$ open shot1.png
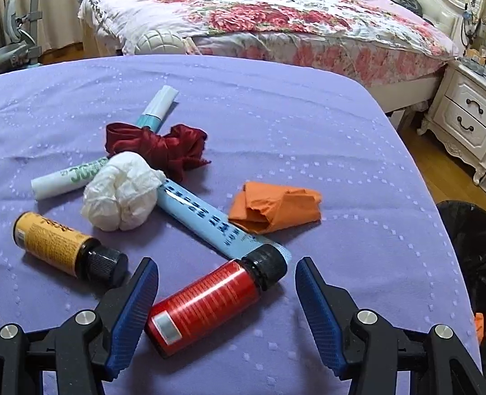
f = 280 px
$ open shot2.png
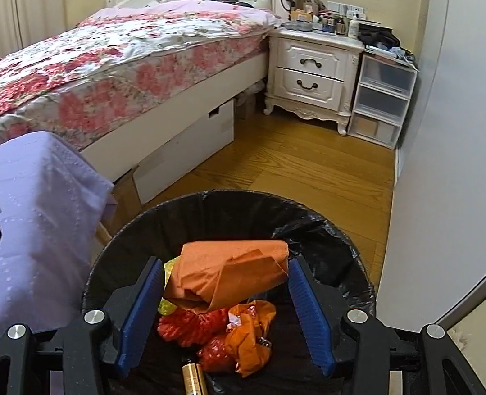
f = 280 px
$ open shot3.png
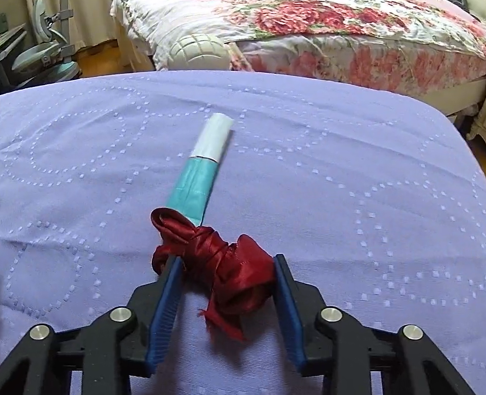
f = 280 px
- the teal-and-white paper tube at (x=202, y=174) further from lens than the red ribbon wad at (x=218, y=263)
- Yes.
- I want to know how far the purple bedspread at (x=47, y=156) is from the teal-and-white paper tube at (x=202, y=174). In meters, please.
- 0.146m.
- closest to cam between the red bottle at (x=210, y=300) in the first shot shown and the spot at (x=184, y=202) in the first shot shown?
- The red bottle at (x=210, y=300) in the first shot shown.
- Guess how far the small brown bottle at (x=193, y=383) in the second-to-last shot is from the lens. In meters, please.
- 0.253m.
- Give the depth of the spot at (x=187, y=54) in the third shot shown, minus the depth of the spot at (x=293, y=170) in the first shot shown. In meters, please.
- 0.122m.
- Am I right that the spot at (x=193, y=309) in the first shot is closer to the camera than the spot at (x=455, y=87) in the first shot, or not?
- Yes.
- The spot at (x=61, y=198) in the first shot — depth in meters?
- 0.158m.
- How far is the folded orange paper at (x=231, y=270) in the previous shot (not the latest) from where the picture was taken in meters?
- 0.108m.
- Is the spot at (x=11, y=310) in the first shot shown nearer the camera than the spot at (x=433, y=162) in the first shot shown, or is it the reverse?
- The spot at (x=11, y=310) in the first shot shown.
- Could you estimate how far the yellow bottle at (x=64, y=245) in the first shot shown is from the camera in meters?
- 0.115m.
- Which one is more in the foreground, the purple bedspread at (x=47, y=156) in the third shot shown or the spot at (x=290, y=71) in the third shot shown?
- The purple bedspread at (x=47, y=156) in the third shot shown.
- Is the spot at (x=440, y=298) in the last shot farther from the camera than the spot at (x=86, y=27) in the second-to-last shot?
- No.
